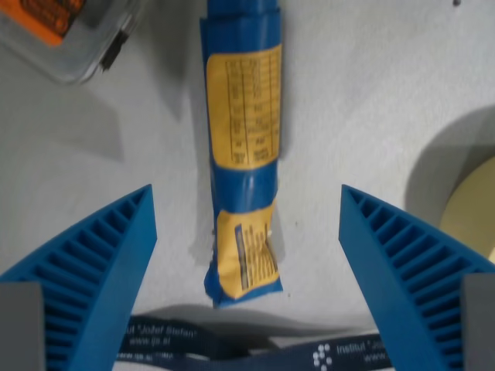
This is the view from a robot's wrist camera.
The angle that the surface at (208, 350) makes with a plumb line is 16°.
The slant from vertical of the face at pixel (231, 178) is 63°.
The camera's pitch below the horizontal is 68°.
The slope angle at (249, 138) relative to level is 5°.
